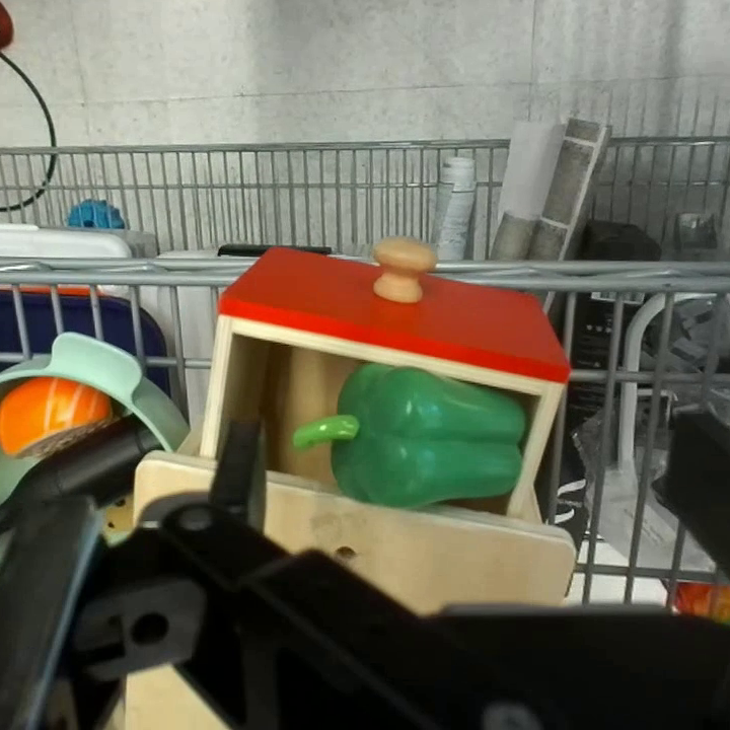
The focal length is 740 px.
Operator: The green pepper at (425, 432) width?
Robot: Around 4.1 centimetres
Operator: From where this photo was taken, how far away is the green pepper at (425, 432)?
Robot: Around 21.4 centimetres
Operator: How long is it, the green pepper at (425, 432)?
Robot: Around 6.6 centimetres
